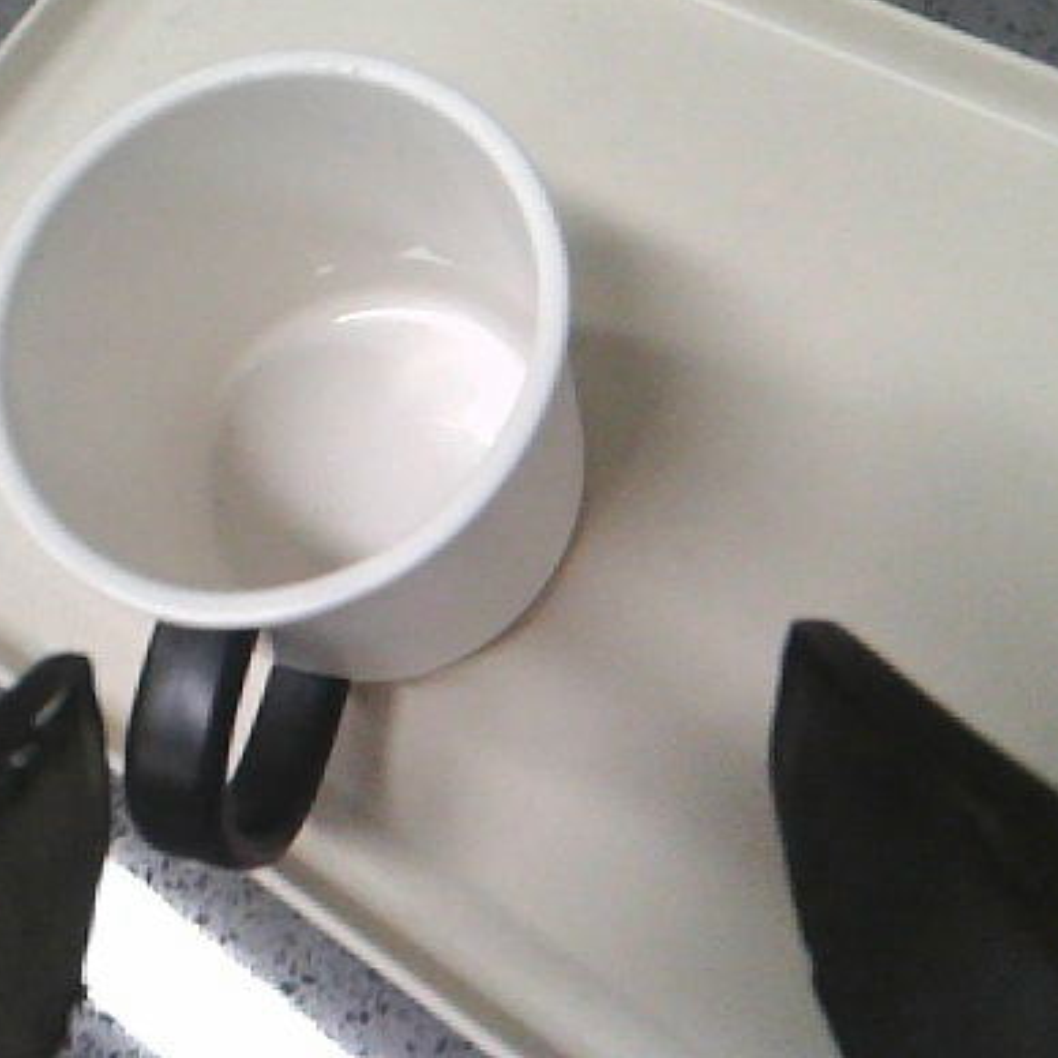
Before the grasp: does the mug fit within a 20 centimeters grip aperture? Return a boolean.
true

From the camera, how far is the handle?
around 19.9 centimeters

